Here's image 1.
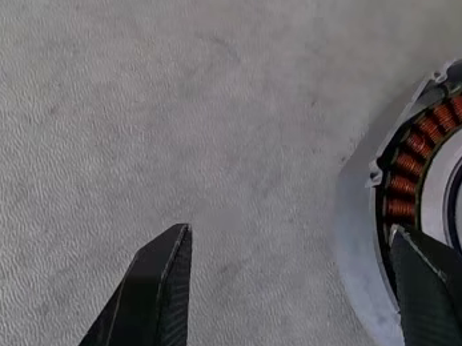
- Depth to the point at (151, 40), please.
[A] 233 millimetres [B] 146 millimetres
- B
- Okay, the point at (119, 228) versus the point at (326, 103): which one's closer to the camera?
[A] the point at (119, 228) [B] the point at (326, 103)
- A
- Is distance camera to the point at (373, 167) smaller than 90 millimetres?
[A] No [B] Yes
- A
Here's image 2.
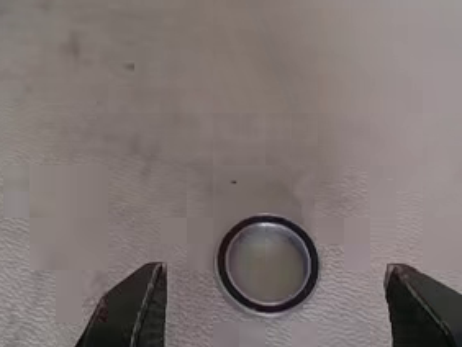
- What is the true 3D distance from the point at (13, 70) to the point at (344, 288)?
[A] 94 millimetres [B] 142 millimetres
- A
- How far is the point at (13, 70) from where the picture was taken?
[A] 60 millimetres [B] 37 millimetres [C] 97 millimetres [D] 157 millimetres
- D
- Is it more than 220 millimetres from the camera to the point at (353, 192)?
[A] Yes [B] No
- B
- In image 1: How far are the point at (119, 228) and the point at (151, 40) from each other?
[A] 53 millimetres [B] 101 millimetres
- A
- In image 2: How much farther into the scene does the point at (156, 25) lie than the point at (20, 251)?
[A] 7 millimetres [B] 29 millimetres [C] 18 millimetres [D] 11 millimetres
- B
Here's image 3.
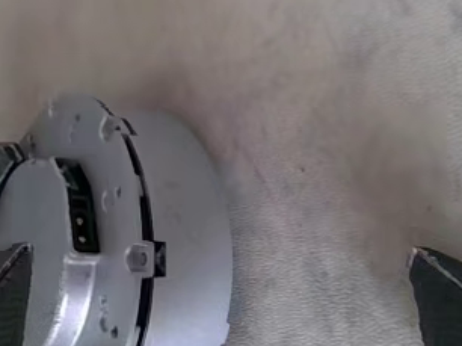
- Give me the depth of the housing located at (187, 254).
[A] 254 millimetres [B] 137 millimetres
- B
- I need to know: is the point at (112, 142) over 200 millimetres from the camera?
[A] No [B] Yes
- A
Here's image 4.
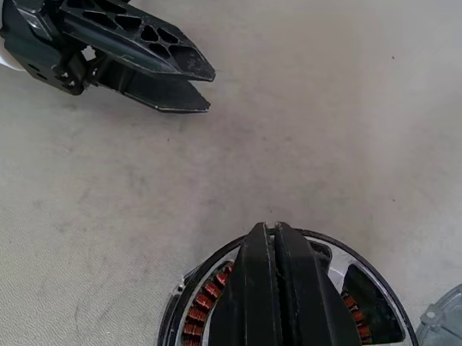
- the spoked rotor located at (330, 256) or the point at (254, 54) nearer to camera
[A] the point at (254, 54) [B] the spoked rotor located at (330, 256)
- B
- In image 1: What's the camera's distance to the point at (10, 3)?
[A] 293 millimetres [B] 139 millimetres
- B
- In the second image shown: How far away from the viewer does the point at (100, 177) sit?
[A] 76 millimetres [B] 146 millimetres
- B
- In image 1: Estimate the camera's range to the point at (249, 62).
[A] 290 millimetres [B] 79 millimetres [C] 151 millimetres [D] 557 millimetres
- C
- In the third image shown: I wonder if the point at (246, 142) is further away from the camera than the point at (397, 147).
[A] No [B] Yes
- B
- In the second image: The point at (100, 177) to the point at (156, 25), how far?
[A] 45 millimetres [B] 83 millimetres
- A
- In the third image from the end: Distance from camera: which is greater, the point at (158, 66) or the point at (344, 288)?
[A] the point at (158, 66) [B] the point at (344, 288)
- A
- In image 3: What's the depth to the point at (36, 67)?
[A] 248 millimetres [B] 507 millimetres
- A
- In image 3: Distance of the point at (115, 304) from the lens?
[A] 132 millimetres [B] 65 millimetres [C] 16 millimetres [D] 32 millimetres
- A
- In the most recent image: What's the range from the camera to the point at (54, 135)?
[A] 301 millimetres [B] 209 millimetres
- B
